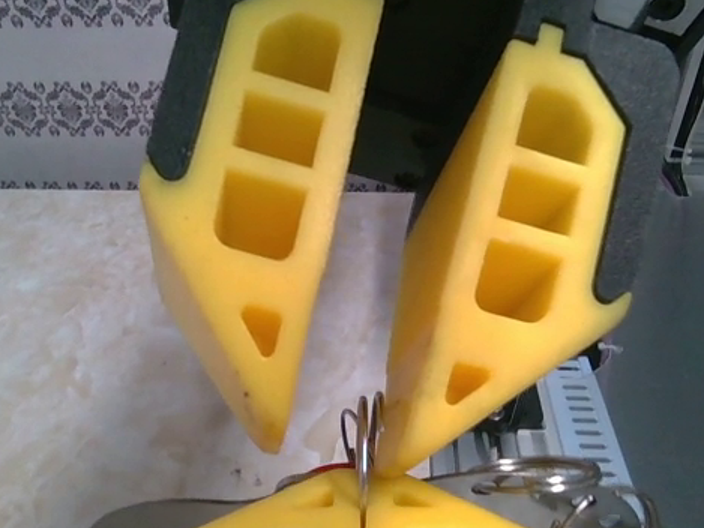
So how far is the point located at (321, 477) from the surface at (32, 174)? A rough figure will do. ~84 centimetres.
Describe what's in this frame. A wrist view of two yellow gripper fingers with cut-outs above a pale tabletop, with metal wire rings and more yellow parts at the bottom edge.
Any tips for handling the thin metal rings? Grip them gently by the wire and pull slowly so they don't bend or snag.
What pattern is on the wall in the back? Dark ornate damask-style bands
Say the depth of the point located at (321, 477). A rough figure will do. ~9 centimetres.
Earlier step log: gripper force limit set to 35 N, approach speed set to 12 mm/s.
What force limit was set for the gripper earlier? 35 N
